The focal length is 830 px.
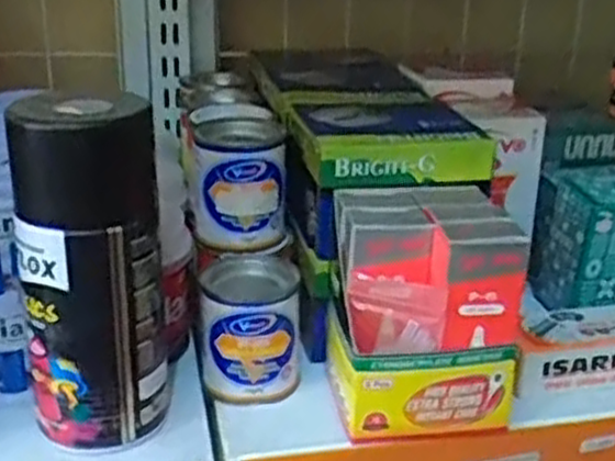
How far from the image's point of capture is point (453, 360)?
0.39 meters

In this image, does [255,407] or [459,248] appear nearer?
[459,248]

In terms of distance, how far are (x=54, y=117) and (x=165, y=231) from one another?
0.14 m

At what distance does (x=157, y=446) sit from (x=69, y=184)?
13.7 cm

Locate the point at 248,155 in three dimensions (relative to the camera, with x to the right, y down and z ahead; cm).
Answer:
(-3.2, -4.0, 44.9)

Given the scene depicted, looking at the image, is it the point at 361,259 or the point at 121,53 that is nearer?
the point at 361,259

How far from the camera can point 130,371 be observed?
38.8 cm

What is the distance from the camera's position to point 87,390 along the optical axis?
1.261ft

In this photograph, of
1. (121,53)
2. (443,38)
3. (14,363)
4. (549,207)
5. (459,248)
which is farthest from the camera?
(443,38)

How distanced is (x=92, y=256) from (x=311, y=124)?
15.6 cm

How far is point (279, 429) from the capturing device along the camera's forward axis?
1.375 feet

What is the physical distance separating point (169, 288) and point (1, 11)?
0.969 feet

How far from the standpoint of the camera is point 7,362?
42.4cm

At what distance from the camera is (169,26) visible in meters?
0.64

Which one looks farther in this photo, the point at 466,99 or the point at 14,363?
the point at 466,99

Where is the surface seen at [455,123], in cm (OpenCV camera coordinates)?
(8.6, -6.3, 48.7)

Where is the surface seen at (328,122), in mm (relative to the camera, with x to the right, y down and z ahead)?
(12, -60, 466)

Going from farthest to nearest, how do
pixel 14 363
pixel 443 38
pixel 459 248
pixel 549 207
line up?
1. pixel 443 38
2. pixel 549 207
3. pixel 14 363
4. pixel 459 248

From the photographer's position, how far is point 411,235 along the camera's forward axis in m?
0.40

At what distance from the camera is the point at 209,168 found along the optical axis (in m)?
0.45

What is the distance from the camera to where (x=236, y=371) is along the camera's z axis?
1.416 ft

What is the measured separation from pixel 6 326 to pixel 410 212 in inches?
8.17

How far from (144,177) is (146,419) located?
119mm
